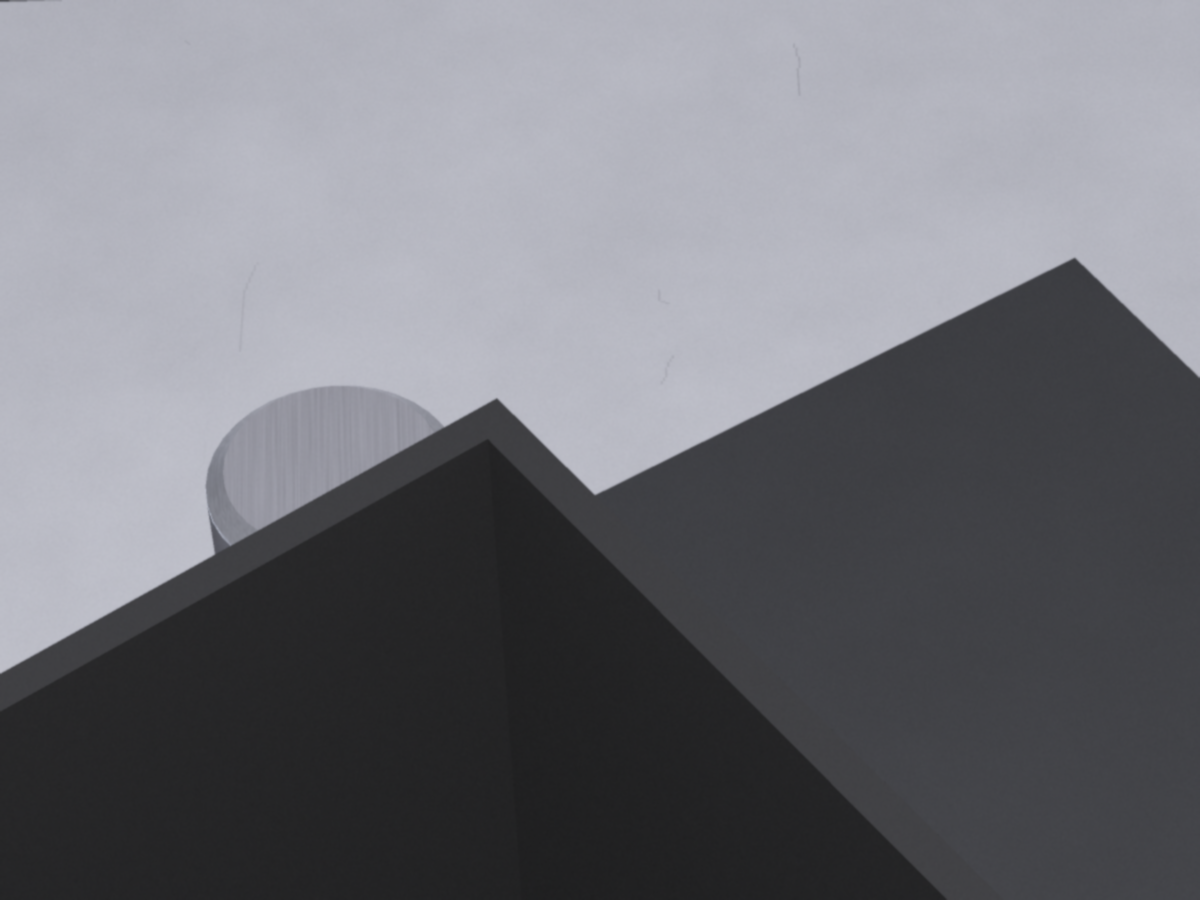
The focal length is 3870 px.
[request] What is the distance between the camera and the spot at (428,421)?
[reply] Roughly 31.7 inches.
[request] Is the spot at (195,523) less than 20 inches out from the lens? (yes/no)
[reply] No.
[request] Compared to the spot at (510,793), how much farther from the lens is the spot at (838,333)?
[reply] Roughly 6.7 inches.
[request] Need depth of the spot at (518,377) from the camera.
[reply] Roughly 39.2 inches.
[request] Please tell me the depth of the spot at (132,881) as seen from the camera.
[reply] Roughly 30.2 inches.
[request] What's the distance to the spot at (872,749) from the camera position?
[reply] Roughly 33.9 inches.
